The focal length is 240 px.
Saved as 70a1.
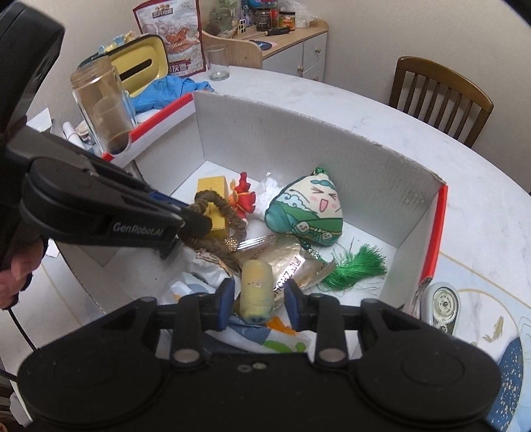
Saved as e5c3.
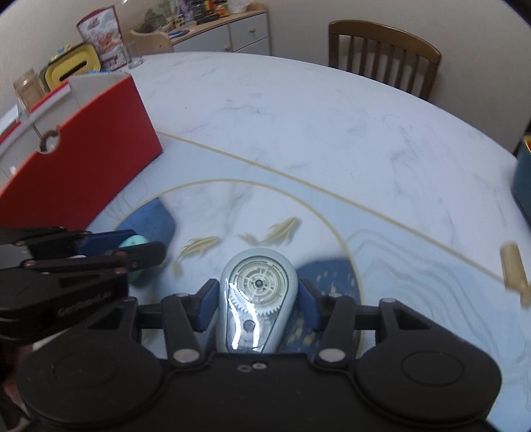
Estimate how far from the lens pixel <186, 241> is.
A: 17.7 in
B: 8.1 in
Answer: B
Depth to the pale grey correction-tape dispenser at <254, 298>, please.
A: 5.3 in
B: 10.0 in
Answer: A
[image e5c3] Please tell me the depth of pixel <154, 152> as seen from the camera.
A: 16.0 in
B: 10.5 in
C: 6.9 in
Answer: B
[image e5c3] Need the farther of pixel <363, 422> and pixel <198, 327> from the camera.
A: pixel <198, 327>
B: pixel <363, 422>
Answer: A
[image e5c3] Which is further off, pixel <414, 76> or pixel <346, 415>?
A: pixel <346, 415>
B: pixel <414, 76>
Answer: B
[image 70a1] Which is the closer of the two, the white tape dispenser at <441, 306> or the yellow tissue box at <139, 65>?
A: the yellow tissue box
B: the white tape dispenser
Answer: B
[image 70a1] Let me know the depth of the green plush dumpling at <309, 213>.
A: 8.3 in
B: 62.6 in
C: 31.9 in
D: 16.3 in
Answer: A
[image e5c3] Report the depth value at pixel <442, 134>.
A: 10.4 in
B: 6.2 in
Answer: A
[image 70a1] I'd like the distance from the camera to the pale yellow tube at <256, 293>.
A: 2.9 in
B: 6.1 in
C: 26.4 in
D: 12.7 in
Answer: B
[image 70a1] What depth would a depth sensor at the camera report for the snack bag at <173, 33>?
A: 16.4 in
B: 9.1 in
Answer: A
